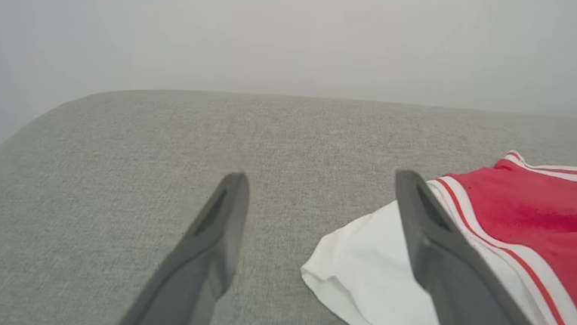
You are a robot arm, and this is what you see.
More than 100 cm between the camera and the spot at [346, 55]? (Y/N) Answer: N
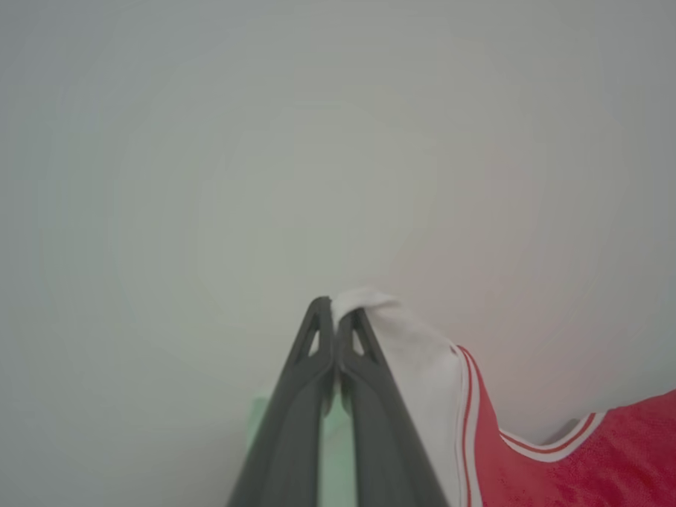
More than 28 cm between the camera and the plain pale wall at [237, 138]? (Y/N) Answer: N
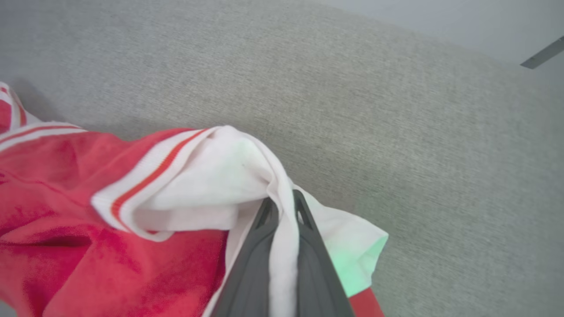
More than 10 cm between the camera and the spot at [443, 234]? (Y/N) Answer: Y
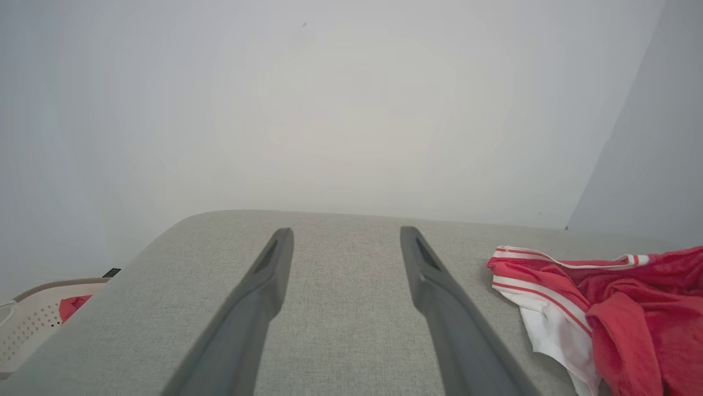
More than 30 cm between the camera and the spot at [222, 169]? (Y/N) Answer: Y
